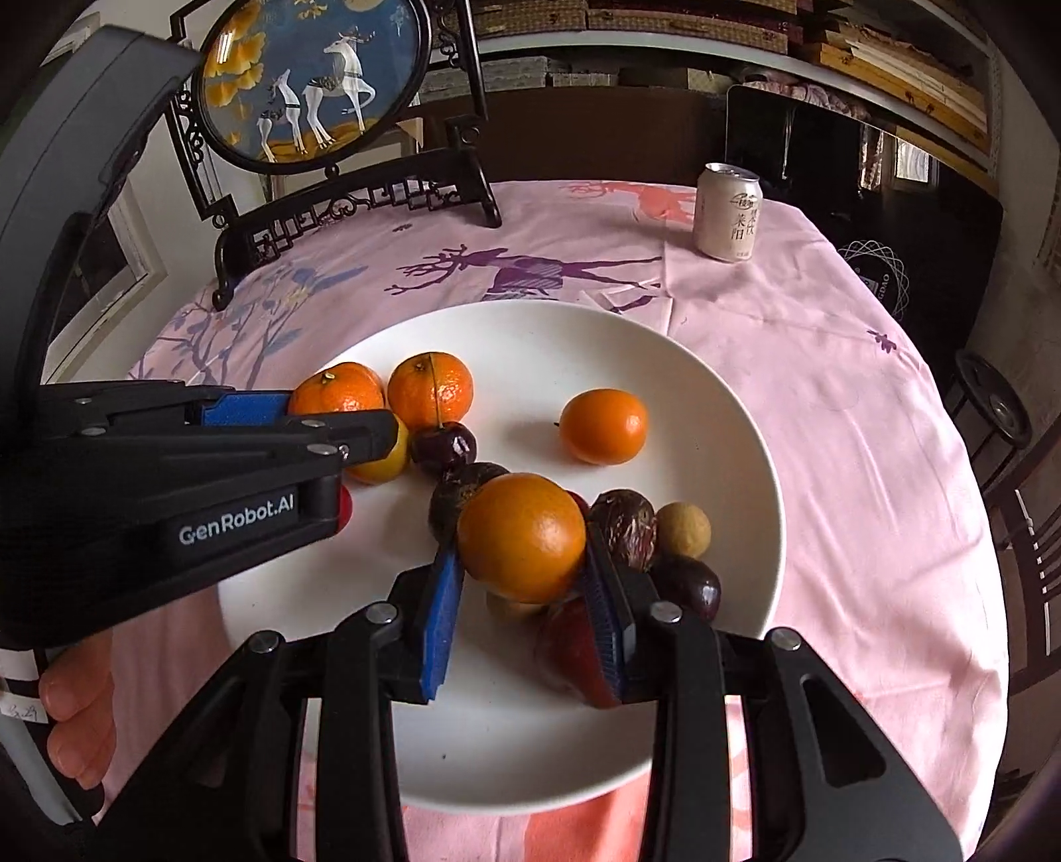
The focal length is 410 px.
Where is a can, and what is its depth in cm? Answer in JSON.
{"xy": [727, 193], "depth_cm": 28.5}
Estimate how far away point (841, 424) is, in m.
0.194
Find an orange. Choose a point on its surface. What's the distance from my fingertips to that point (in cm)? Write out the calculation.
Where the fingertips would meet: at (528, 545), depth ≈ 12.9 cm
Orange: at (521, 531), depth ≈ 10.2 cm
Forward = object depth - fingertip depth = 10.2 - 12.9 = -2.7 cm
Right of the fingertips ≈ -0.2 cm
Down from the fingertips ≈ -1.1 cm
Total distance = √(forward² + right² + down²) = √((-2.7)² + (-0.2)² + (-1.1)²) = 2.9 cm
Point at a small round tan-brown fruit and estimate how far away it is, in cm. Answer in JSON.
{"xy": [683, 528], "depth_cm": 14.4}
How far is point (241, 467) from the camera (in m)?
0.062
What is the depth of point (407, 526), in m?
0.182
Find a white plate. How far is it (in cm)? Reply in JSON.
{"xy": [499, 743], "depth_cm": 11.4}
